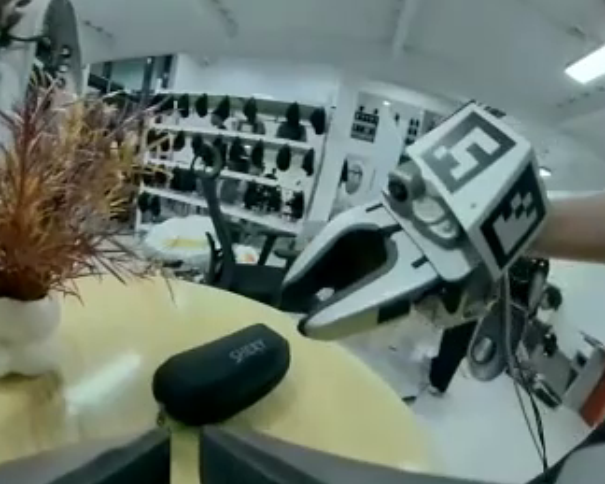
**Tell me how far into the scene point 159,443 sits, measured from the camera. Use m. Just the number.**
0.075

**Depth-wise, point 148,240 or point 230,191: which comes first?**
point 148,240

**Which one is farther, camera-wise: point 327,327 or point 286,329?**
point 286,329

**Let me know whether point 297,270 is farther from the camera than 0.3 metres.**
no

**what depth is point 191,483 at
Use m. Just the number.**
0.140

